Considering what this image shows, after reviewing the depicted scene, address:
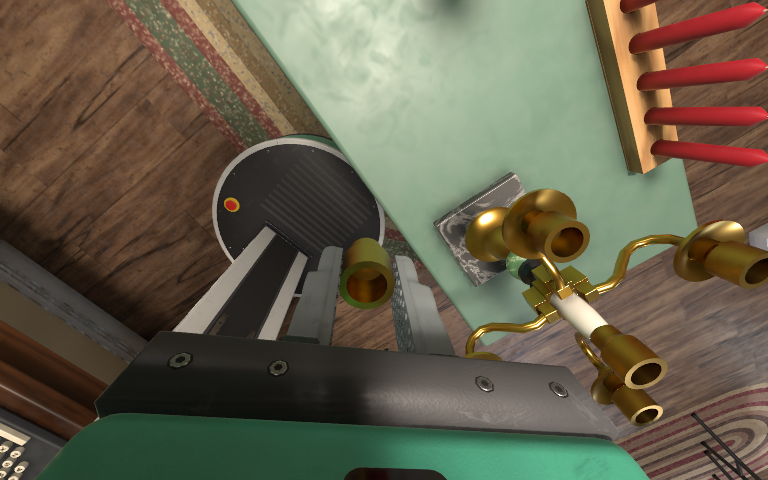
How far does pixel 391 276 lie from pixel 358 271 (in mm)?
29

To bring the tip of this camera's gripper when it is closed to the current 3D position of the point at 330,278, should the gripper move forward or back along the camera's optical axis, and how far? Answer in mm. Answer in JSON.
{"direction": "back", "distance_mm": 38}

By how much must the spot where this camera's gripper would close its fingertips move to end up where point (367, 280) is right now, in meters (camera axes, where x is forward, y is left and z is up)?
(0.007, 0.000, -0.009)

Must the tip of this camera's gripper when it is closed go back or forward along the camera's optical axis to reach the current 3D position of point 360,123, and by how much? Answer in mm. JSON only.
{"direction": "forward", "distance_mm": 203}

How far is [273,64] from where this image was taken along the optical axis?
1.007m

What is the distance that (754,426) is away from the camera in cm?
209.0

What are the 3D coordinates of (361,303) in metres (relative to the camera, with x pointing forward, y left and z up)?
(0.150, 0.012, -0.033)

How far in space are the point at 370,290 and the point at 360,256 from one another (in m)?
0.025

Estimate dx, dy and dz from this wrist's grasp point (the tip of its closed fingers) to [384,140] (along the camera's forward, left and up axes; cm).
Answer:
(21.3, -1.1, 14.6)

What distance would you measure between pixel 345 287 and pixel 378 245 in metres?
0.031

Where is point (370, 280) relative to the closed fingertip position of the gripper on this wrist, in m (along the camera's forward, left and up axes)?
(0.006, -0.002, -0.009)

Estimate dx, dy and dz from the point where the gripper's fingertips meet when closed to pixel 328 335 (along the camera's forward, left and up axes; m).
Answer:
(-0.068, 0.009, -0.017)

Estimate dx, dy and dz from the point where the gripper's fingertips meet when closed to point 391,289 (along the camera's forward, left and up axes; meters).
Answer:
(-0.016, -0.014, -0.011)

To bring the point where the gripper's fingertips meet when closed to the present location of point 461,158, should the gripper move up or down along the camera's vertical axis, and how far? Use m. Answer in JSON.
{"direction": "up", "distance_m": 0.127}

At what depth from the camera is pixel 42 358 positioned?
25.40 inches

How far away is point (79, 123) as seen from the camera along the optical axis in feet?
3.425

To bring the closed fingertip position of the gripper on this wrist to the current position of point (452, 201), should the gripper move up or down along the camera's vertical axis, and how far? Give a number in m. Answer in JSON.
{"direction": "up", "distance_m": 0.071}

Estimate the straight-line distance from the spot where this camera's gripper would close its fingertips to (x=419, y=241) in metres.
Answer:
0.283

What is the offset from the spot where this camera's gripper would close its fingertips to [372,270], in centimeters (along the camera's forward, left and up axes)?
(0.4, -0.3, -0.3)

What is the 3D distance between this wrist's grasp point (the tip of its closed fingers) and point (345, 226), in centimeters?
82.8
